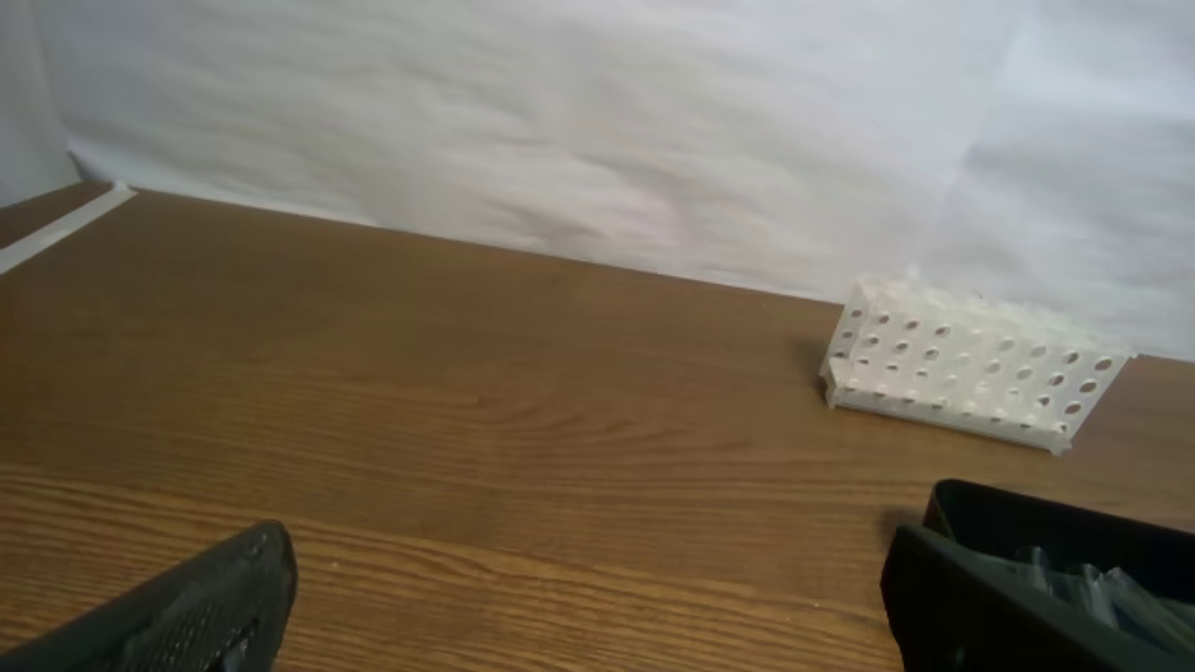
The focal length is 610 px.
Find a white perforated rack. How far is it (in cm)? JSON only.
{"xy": [977, 364], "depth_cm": 45.1}
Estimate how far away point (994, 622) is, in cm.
6.9
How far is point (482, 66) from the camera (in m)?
0.533
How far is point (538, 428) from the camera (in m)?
0.395
